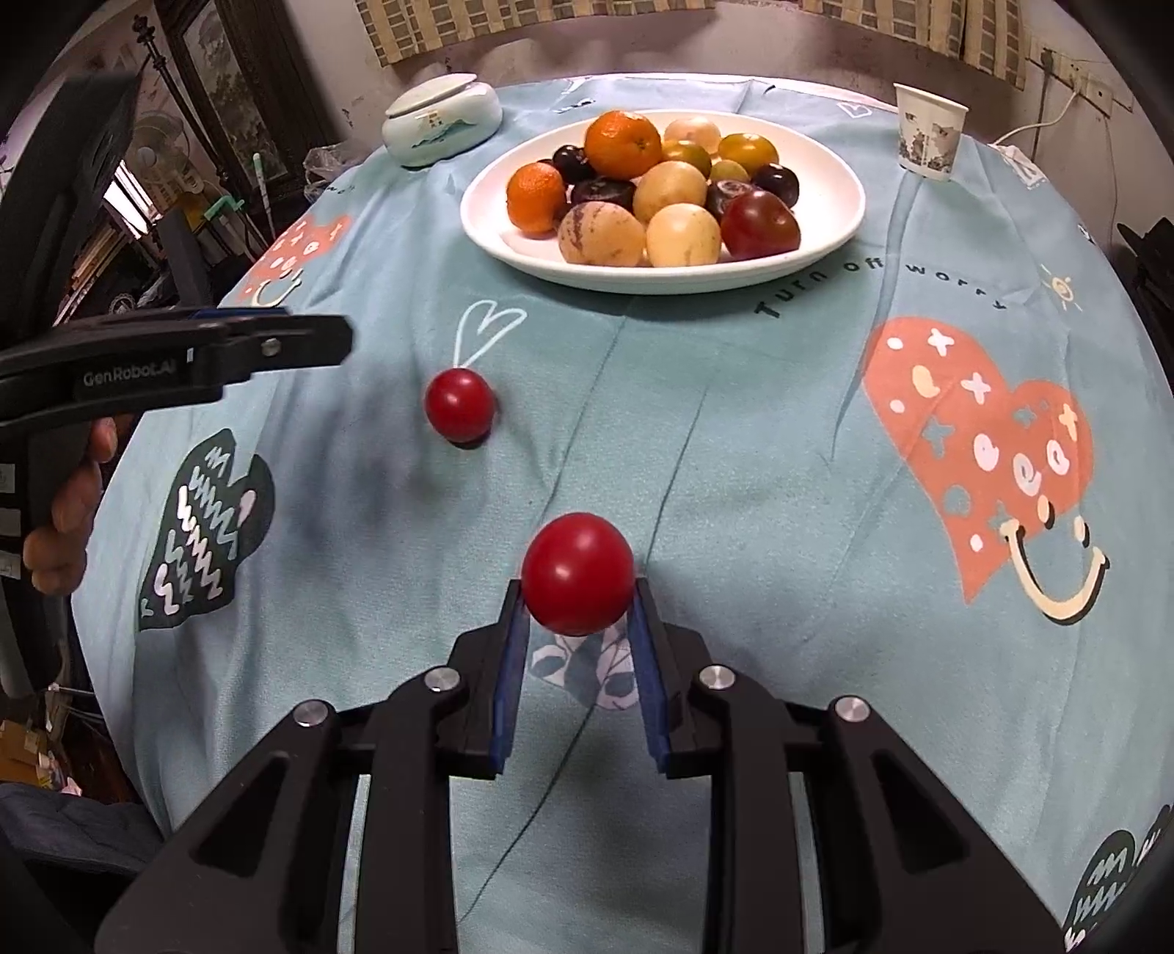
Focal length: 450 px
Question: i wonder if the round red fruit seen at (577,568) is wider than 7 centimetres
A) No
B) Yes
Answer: A

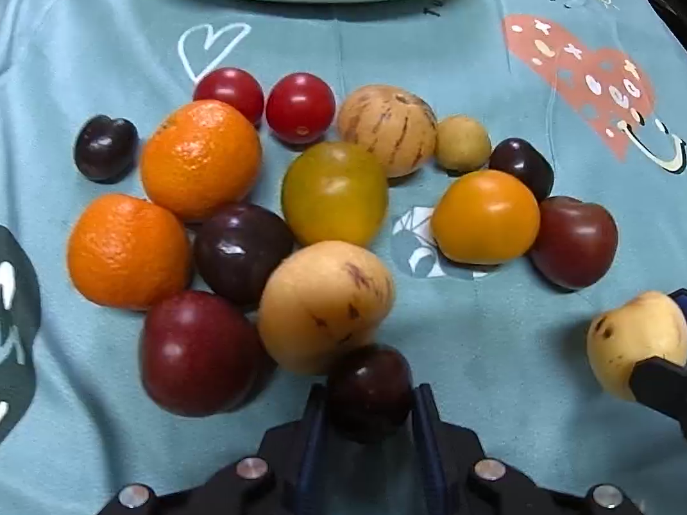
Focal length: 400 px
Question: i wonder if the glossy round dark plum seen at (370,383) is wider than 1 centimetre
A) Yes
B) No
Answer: A

